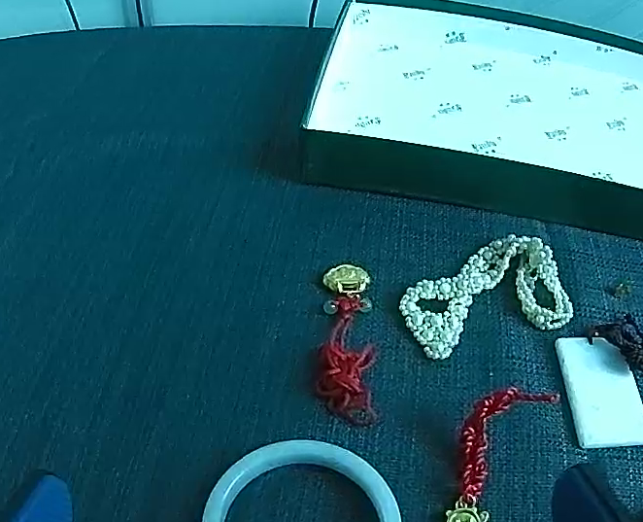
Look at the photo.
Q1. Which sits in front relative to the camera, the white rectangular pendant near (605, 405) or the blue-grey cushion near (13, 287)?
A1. the white rectangular pendant

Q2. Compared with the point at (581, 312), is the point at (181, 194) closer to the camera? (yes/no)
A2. no

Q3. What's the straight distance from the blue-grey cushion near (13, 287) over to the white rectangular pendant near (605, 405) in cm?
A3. about 28.0 cm

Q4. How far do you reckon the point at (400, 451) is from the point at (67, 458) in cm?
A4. about 13.0 cm

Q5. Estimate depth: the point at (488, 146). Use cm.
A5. about 35.0 cm

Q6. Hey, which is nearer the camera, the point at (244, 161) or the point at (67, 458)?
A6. the point at (67, 458)

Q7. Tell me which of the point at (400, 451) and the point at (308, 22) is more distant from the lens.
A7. the point at (308, 22)

